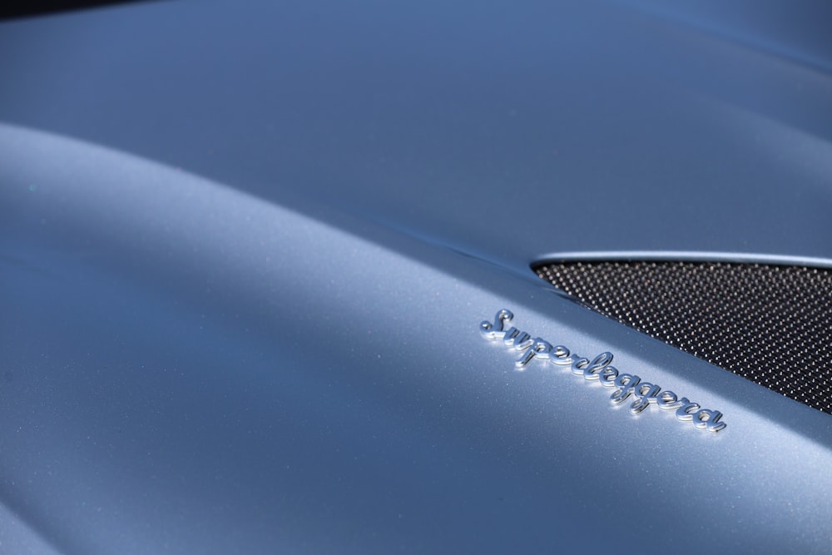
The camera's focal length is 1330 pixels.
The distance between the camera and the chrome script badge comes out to 607 mm.
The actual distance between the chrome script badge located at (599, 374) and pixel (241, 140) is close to 256 mm.
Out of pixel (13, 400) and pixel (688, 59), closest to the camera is pixel (13, 400).
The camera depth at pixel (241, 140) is 742 mm.
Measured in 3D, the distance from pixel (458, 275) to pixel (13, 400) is 216 mm.
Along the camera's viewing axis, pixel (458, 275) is 653 mm out.
